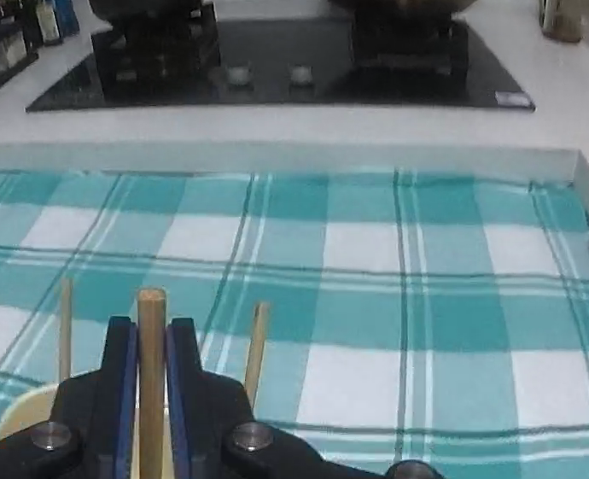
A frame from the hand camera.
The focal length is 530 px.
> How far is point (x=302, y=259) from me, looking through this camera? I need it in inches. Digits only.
20.4
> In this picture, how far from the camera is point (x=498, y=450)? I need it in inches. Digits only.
13.7
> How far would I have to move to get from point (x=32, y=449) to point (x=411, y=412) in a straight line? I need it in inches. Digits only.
13.6
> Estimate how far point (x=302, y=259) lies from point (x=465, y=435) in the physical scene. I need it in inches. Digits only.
9.3
